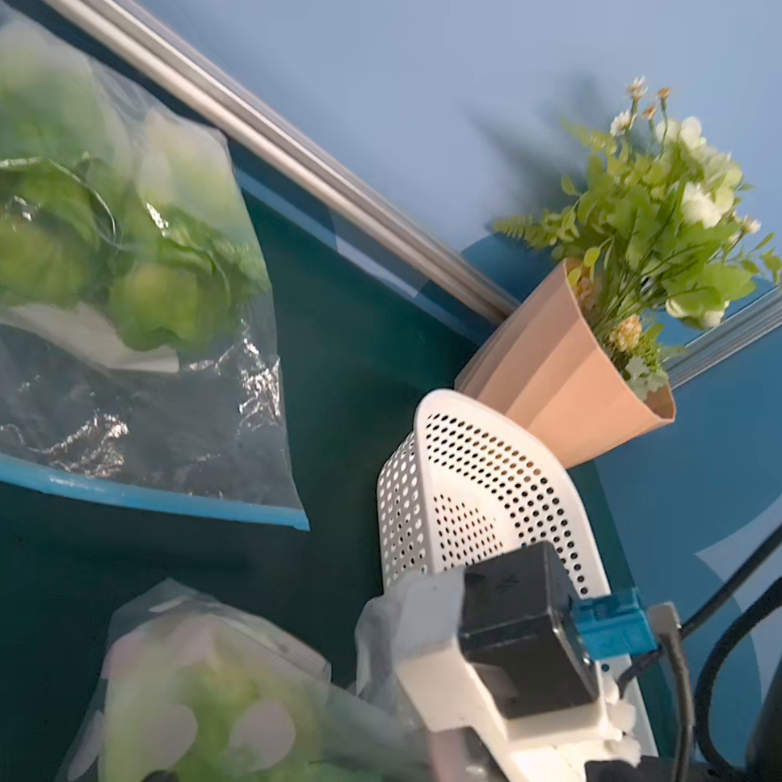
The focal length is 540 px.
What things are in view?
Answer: Bagged green vegetables, a white basket, a potted plant, gripper parts and cables
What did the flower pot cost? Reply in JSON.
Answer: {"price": null, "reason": "can't tell from the photo"}
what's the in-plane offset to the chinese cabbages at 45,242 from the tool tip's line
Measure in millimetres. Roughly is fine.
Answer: The lateral and vertical move bringing the gripper in line with the chinese cabbages at 45,242 is 181 mm to the left and 59 mm up.
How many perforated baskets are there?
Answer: Just one
